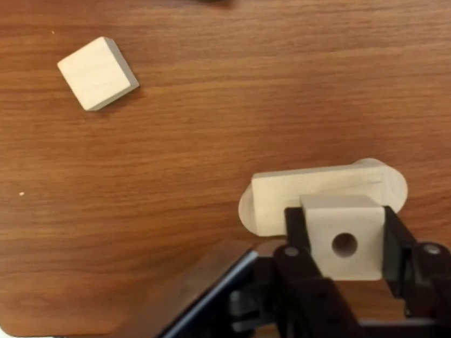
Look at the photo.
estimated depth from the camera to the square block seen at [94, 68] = 0.216 m
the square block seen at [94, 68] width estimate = 0.033 m
